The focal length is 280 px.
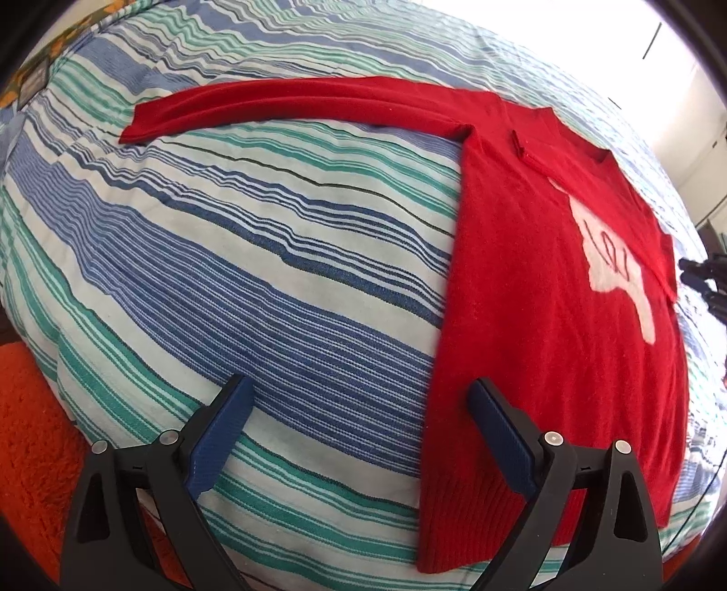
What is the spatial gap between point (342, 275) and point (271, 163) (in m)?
0.09

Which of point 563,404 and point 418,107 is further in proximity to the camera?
point 418,107

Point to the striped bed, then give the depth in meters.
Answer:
[255,254], 0.123 meters

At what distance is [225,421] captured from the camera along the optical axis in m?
0.08

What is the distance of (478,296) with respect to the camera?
126 millimetres

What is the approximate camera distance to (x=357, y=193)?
0.491ft

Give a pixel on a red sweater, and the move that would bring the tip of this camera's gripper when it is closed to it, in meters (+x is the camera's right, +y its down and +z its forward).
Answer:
(536,291), offset (0.097, -0.040, 0.002)

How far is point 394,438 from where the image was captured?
97 mm

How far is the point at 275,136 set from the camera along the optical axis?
0.550ft

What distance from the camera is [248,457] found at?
3.35 inches

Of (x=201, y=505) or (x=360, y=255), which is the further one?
(x=360, y=255)

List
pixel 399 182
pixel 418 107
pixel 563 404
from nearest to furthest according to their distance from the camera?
pixel 563 404, pixel 399 182, pixel 418 107

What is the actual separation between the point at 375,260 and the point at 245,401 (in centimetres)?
8.4

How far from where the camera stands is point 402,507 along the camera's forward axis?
0.09 metres

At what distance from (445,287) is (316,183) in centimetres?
9.2

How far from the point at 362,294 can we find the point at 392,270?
2.0 cm

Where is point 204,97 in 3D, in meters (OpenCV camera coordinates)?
(-0.142, -0.183, 0.172)

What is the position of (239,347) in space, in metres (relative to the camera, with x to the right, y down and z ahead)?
(-0.049, 0.019, 0.104)

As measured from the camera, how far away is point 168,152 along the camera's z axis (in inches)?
5.90

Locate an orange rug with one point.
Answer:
(27,436)
